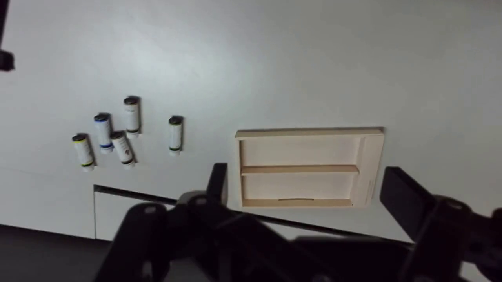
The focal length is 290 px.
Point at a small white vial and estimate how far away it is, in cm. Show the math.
Pixel: (80, 142)
Endpoints: (78, 134), (89, 171)
Size in pixels = √((89 - 78)² + (171 - 134)²) = 39 px
Real size ≈ 8.3 cm
Depth = focal length × real size / size in pixels = 290 × 8.3 / 39 = 61.7 cm
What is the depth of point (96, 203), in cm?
66.2
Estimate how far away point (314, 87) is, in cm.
52.9
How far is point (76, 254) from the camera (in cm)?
69.9
